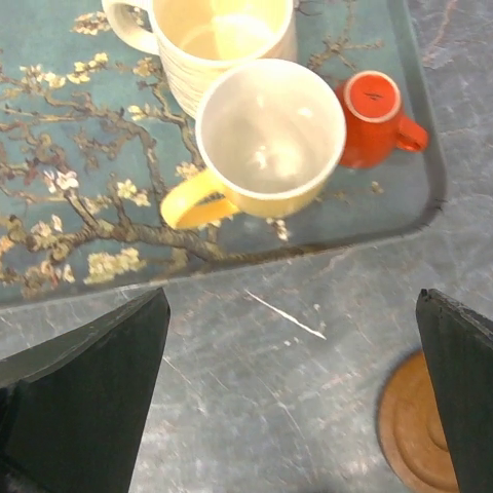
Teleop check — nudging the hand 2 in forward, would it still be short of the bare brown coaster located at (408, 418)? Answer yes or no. No
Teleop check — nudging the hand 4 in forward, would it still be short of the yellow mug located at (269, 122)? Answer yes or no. Yes
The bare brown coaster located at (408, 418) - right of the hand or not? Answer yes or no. Yes
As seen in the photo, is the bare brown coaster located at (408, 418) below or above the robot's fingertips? Below
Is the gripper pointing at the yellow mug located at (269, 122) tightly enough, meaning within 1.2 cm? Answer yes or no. No
